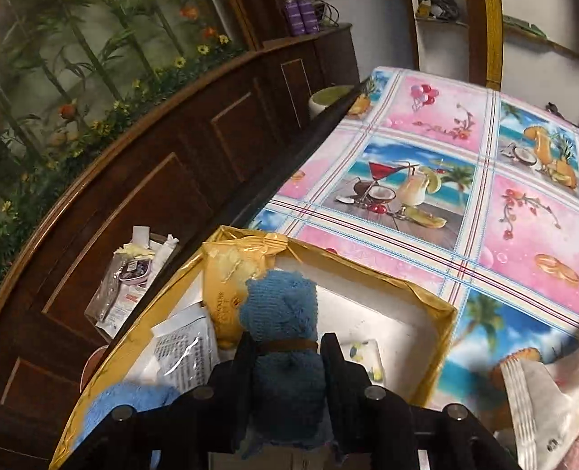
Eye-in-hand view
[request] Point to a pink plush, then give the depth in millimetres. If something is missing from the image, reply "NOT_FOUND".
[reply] NOT_FOUND
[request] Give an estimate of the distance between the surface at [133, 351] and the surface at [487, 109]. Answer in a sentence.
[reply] It comes to 467 millimeters.
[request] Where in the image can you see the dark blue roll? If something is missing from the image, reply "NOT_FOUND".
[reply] [285, 347]
